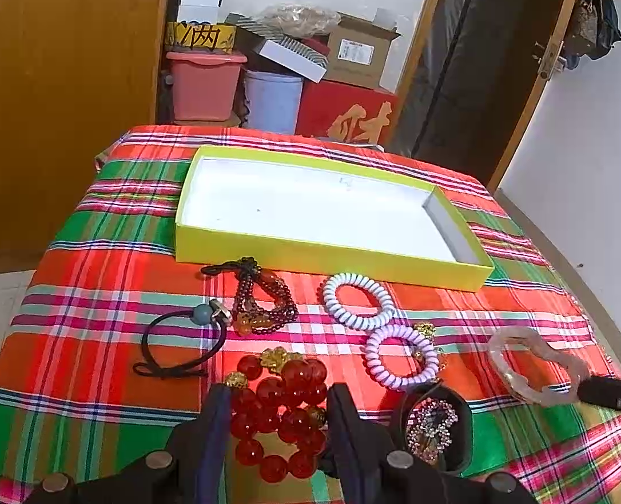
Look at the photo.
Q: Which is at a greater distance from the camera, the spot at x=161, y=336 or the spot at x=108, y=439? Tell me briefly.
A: The spot at x=161, y=336 is further.
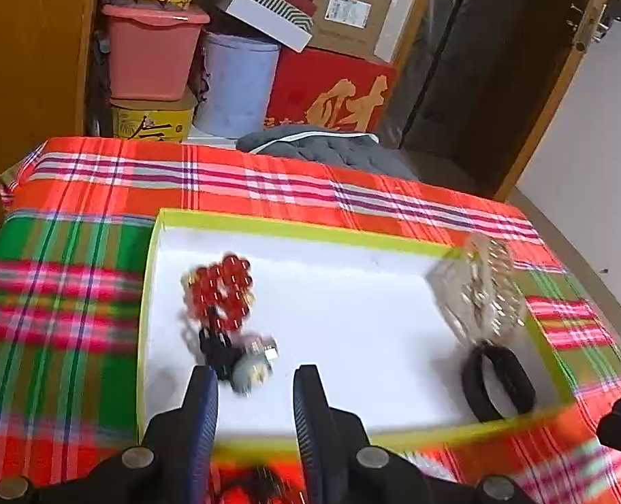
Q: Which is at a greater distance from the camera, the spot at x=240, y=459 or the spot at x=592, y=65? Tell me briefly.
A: The spot at x=592, y=65 is further.
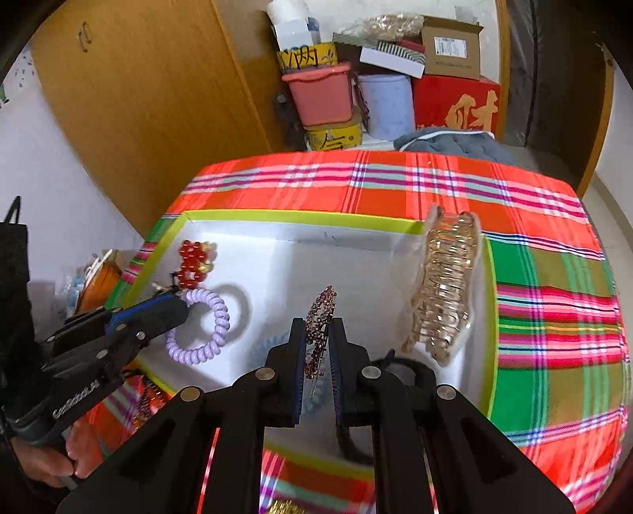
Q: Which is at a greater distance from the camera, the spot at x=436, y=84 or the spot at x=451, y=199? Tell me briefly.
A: The spot at x=436, y=84 is further.
